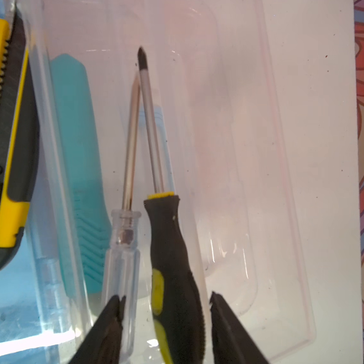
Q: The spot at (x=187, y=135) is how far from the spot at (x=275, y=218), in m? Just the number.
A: 0.153
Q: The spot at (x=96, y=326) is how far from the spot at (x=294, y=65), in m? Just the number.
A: 0.364
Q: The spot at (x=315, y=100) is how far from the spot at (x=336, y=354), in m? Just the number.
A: 0.332
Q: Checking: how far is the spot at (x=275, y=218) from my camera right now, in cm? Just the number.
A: 28.8
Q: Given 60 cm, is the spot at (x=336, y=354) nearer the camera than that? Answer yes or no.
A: Yes
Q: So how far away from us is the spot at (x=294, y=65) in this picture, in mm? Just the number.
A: 315
